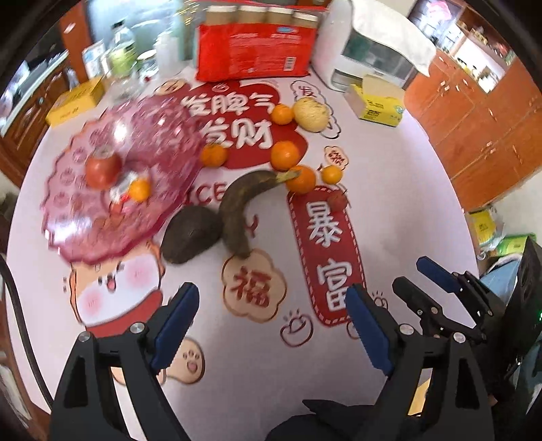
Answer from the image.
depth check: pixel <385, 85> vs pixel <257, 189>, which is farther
pixel <385, 85>
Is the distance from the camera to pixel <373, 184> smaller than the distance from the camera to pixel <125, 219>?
no
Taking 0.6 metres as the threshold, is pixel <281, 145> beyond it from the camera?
no
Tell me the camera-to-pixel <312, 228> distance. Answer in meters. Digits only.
0.295
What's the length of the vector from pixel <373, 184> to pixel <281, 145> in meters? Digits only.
0.189
